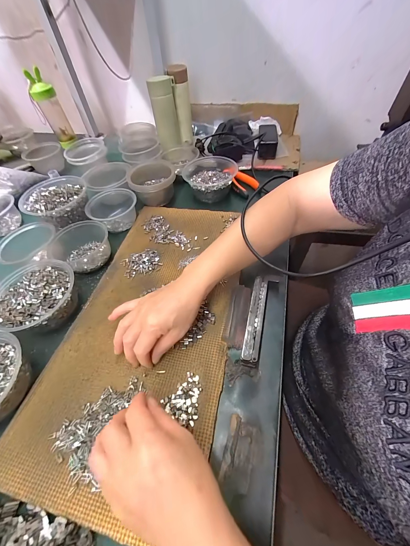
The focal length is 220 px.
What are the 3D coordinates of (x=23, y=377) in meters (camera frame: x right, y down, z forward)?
(-0.252, 0.145, 0.307)

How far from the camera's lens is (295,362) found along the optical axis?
0.383 m

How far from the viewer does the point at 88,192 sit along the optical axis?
0.535 m

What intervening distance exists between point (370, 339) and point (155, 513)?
0.236 metres

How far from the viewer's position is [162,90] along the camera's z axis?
56.2 cm

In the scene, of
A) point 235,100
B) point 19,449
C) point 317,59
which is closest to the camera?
point 19,449

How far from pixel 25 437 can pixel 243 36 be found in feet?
2.799

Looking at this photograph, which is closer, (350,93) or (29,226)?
(29,226)

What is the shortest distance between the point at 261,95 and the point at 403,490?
0.909 m

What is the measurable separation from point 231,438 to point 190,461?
0.323 ft

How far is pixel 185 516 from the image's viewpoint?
0.540 ft

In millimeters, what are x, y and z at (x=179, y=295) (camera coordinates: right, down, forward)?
(-34, 31, 296)

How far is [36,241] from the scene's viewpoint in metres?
0.493

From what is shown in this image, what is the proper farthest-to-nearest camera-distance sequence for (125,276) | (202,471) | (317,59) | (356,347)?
(317,59)
(125,276)
(356,347)
(202,471)

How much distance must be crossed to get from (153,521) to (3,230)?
0.670 m

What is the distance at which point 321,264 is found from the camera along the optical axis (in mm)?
919

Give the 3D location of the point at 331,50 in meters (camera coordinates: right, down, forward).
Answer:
(0.317, -0.558, 0.553)

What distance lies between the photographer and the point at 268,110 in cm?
69.1

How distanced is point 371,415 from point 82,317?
408mm

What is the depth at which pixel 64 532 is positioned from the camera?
0.743ft

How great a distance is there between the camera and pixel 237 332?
0.339m

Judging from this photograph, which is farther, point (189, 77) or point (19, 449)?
point (189, 77)

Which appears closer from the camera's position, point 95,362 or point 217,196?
point 95,362
